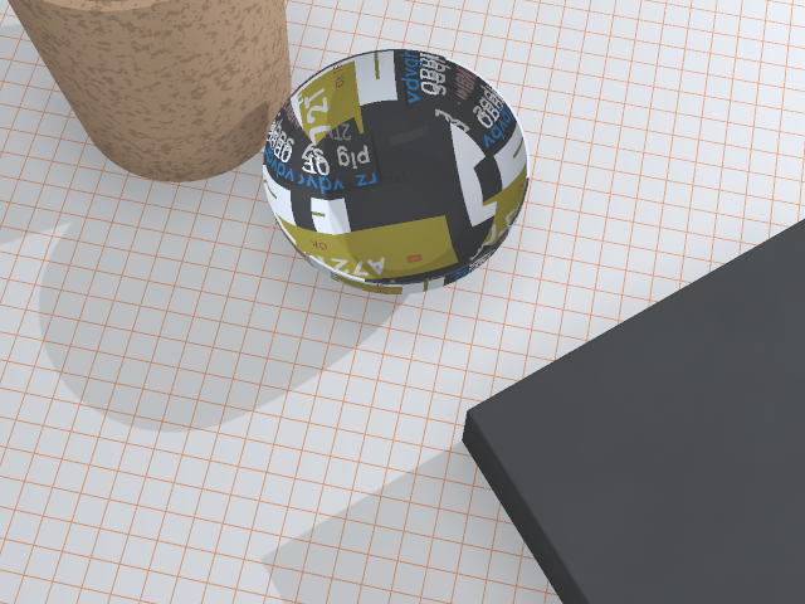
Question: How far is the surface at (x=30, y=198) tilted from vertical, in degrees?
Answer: 90

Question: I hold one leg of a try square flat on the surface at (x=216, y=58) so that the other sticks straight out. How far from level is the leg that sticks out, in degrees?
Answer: 2

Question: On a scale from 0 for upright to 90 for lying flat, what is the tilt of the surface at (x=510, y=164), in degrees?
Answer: 25

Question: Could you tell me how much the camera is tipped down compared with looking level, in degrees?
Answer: 68

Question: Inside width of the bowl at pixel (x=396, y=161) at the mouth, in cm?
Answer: 13.3

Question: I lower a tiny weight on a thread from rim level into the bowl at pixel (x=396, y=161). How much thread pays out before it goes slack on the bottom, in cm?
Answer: 5.1

